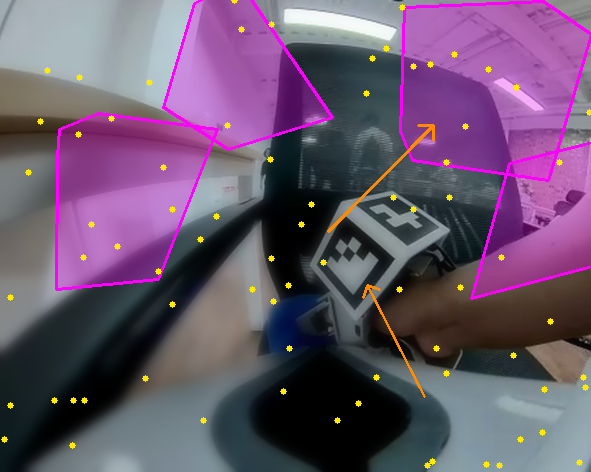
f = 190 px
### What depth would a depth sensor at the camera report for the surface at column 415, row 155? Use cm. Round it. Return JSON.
{"estimate_cm": 28}

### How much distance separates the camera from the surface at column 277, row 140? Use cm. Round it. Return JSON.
{"estimate_cm": 28}

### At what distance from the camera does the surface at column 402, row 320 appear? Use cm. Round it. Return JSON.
{"estimate_cm": 11}

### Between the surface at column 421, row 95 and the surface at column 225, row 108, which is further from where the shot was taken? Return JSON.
{"estimate": "surface at column 225, row 108"}

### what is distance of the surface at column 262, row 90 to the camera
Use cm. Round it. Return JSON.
{"estimate_cm": 453}

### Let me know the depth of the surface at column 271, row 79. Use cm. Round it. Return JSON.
{"estimate_cm": 431}

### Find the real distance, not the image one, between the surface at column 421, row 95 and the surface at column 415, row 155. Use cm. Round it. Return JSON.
{"estimate_cm": 14}

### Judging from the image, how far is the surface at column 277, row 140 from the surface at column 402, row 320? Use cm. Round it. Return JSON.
{"estimate_cm": 28}

